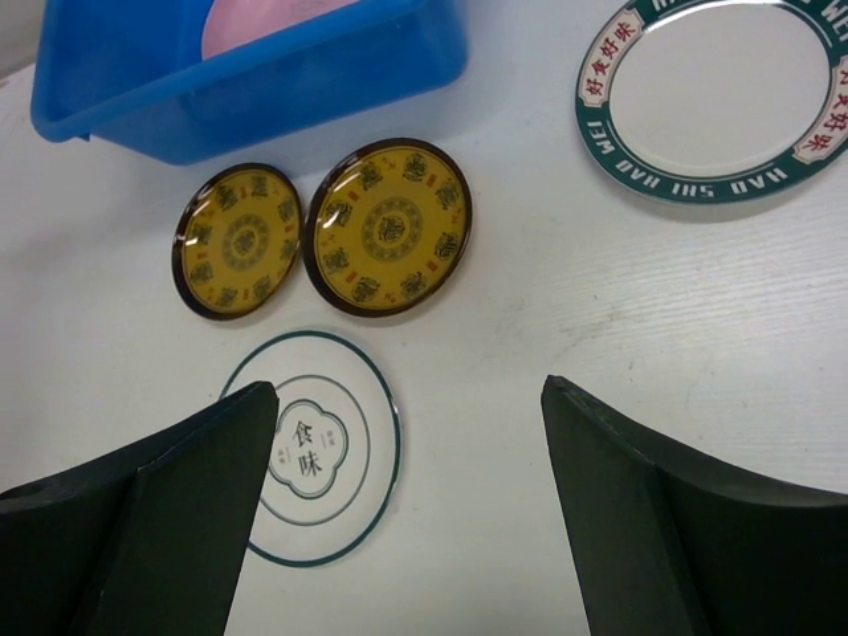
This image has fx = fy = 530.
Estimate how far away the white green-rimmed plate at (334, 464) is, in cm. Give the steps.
Real span ≈ 18.1 cm
Opposite edges: (296, 333), (337, 557)
Span in pixels = sqrt((337 - 296)^2 + (557 - 333)^2) = 228 px
Depth = focal length * real span / span in pixels = 530 * 18.1 / 228 = 42.1 cm
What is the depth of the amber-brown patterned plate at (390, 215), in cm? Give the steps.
Real span ≈ 14.6 cm
Opposite edges: (387, 141), (387, 314)
Span in pixels = 314 - 141 = 173 px
Depth = focal length * real span / span in pixels = 530 * 14.6 / 173 = 44.7 cm
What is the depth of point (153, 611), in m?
0.082
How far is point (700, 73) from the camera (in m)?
0.363
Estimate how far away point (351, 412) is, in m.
0.413
